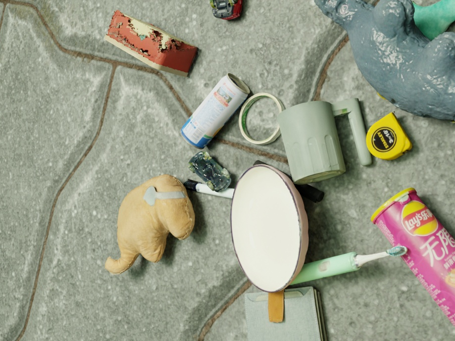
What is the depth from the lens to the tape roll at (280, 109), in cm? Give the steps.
Opposite edges: (261, 92), (261, 145)
Actual size across the line of sight ≈ 8.8 cm
Apparent size = 145 - 92 = 53 px
Focal length ≈ 450 px
Distance from the camera = focal length * actual size / apparent size = 450 * 8.8 / 53 = 74.7 cm
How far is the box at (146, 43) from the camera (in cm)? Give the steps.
Opposite edges: (109, 24), (191, 66)
Actual size across the line of sight ≈ 17.1 cm
Apparent size = sqrt((191 - 109)^2 + (66 - 24)^2) = 92 px
Distance from the camera = focal length * actual size / apparent size = 450 * 17.1 / 92 = 83.6 cm
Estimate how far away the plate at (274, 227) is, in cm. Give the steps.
Opposite edges: (266, 164), (271, 292)
Actual size across the line of sight ≈ 19.5 cm
Apparent size = sqrt((271 - 266)^2 + (292 - 164)^2) = 128 px
Distance from the camera = focal length * actual size / apparent size = 450 * 19.5 / 128 = 68.6 cm
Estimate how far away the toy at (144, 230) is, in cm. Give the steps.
Opposite edges: (104, 266), (188, 196)
Actual size across the line of sight ≈ 19.9 cm
Apparent size = sqrt((188 - 104)^2 + (266 - 196)^2) = 109 px
Distance from the camera = focal length * actual size / apparent size = 450 * 19.9 / 109 = 82.2 cm
